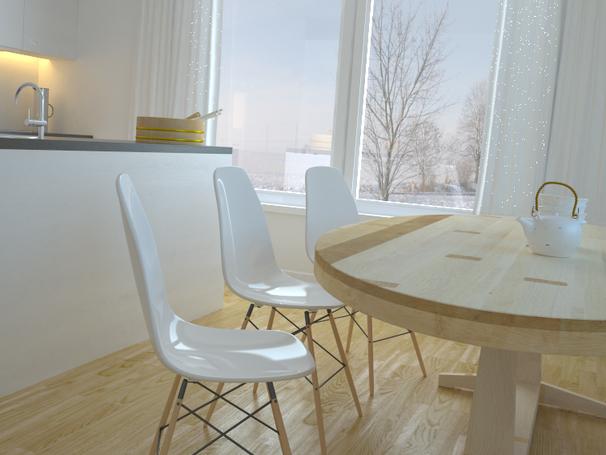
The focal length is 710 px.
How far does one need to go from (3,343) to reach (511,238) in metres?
1.84

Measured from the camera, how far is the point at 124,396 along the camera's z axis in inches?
106

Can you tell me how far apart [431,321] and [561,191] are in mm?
3296

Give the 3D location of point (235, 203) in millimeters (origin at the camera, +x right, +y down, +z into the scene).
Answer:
(-248, -90, 2594)

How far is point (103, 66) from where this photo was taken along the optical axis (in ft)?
18.3

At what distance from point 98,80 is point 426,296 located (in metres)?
4.82

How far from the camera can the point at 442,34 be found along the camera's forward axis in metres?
4.69

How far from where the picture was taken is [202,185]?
379 centimetres

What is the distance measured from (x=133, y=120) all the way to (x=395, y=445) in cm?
373

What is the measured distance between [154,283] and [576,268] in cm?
109

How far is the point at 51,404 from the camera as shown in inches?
100

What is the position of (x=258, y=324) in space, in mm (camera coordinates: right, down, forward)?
(-243, 528, 3891)

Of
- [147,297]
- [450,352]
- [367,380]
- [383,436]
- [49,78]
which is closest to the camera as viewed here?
[147,297]

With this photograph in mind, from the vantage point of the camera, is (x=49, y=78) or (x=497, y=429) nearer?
(x=497, y=429)

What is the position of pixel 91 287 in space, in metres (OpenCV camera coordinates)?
(-0.90, 0.25, 2.99)

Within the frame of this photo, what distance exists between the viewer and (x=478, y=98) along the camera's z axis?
464 centimetres

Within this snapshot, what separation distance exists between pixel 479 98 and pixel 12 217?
3.16 meters

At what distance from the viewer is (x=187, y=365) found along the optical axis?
1.68 m

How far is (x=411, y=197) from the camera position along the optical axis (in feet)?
15.9

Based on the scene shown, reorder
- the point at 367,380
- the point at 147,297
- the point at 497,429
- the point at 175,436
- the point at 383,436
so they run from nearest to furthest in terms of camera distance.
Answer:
the point at 147,297, the point at 497,429, the point at 175,436, the point at 383,436, the point at 367,380

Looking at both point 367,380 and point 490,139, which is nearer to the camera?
point 367,380

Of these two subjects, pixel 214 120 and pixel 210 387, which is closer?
pixel 210 387

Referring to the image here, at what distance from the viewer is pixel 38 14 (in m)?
5.21
